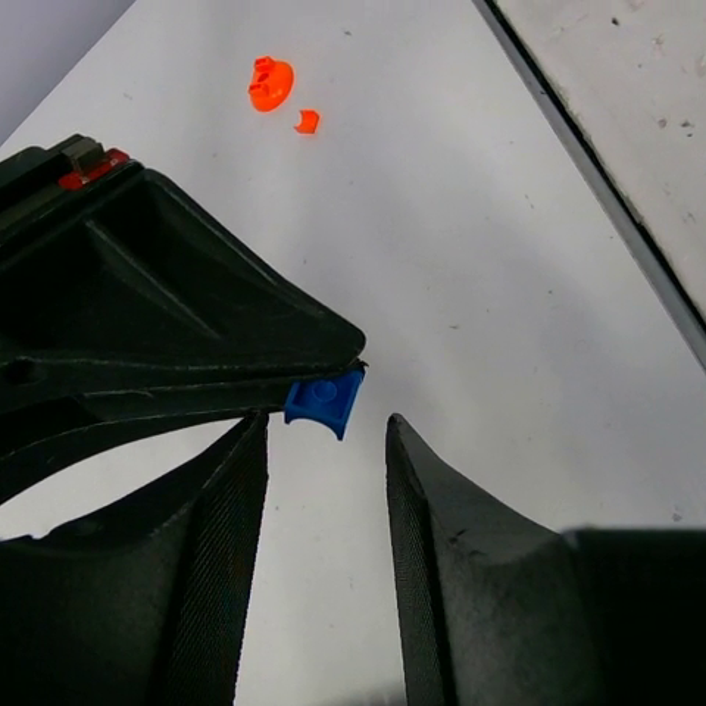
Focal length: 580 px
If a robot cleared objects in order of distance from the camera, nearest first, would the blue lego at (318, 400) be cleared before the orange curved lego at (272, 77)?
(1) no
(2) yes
(2)
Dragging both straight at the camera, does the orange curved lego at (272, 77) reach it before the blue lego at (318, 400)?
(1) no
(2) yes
(1)
